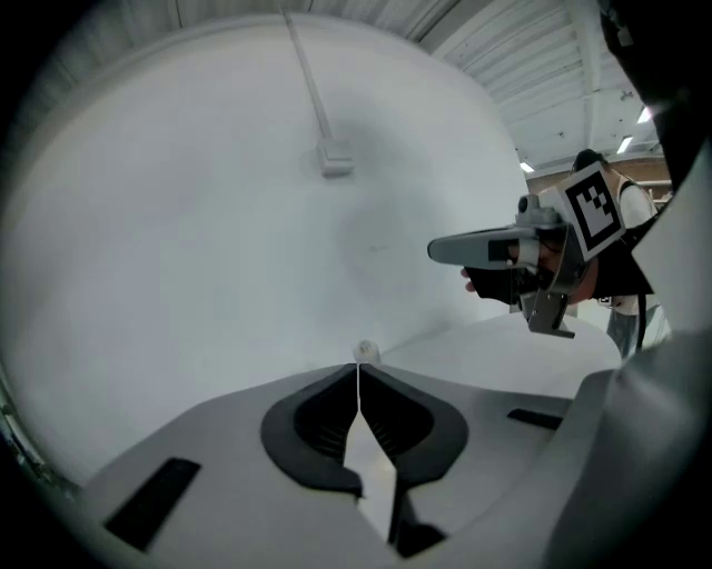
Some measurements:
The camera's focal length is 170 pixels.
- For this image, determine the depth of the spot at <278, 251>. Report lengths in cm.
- Around 36.0 centimetres
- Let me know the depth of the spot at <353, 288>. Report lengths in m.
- Around 0.438 metres
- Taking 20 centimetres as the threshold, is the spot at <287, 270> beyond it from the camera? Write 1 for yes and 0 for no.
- 1
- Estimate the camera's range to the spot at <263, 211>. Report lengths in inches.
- Around 13.3 inches
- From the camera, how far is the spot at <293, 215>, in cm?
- Around 36.5 centimetres
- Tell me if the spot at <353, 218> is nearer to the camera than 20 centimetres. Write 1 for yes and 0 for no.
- 0
